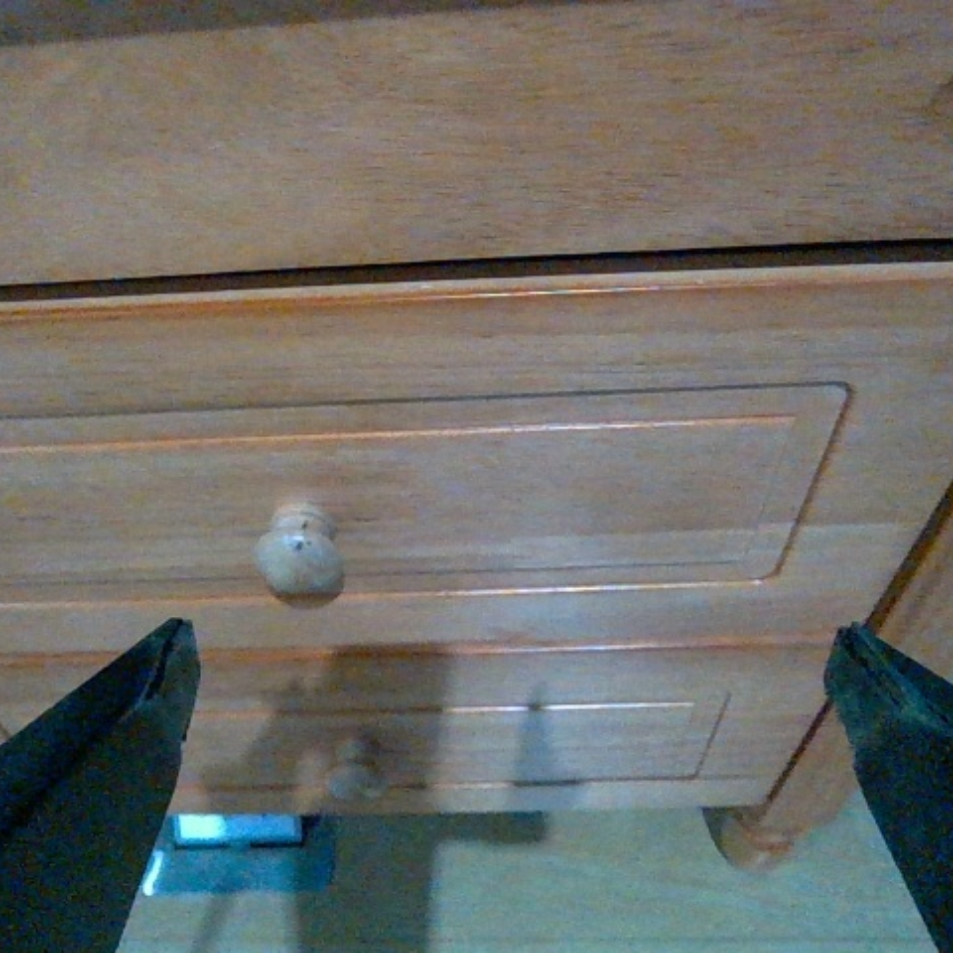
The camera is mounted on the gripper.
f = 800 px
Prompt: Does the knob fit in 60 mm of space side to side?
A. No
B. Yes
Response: B

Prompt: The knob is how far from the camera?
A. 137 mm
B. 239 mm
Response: B

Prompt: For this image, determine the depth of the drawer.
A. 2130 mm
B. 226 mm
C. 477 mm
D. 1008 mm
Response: B

